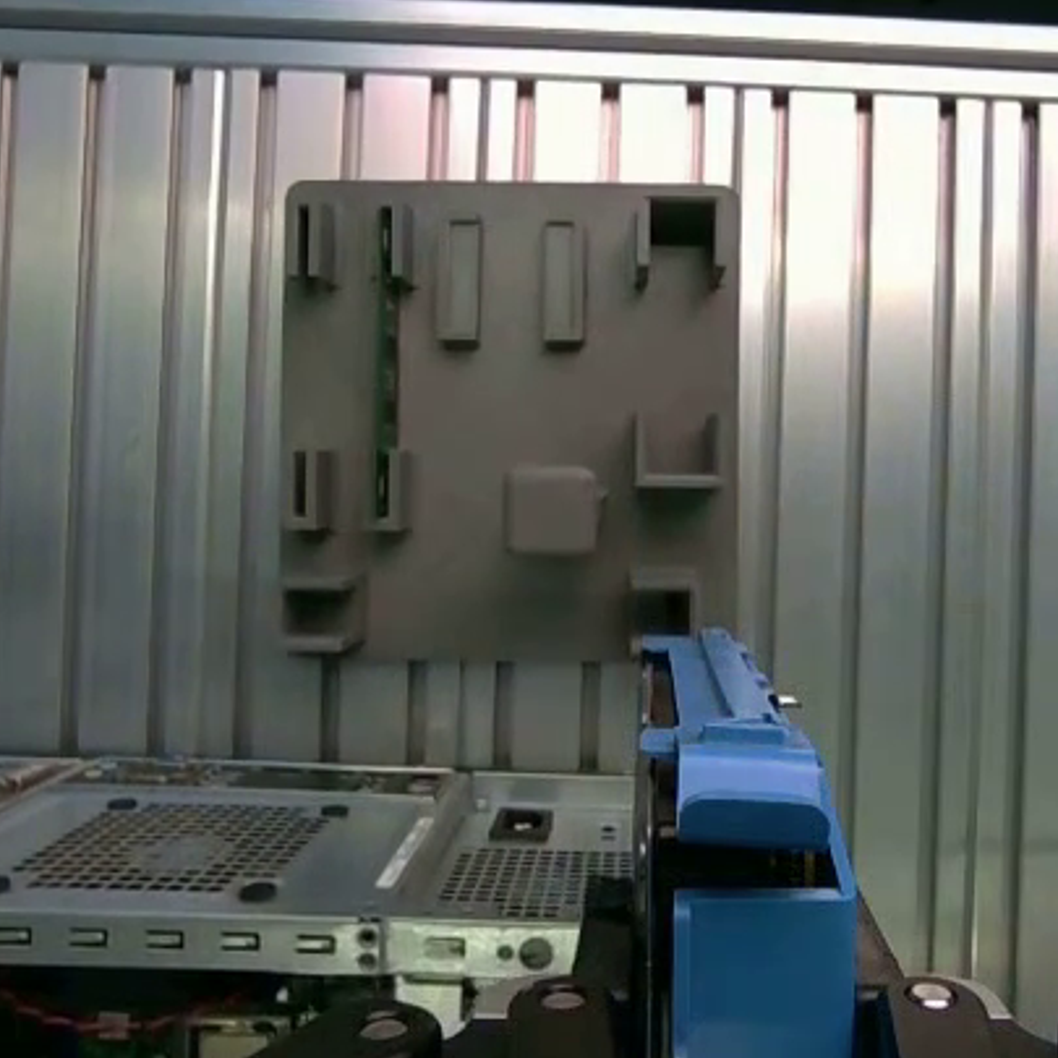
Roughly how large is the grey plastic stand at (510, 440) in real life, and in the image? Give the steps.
Real size ≈ 21.4 cm
Edges: (510, 186), (510, 659)
Apparent size = 659 − 186 = 473 px
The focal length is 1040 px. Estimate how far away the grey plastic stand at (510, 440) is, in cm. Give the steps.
Distance = focal length × real size / apparent size = 1040 × 21.4 / 473 = 47.1 cm
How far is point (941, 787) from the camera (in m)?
0.48
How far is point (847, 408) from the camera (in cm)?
48.3
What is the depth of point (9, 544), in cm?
46.8
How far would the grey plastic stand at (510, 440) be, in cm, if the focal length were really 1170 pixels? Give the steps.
Distance = focal length × real size / apparent size = 1170 × 21.4 / 473 = 52.9 cm
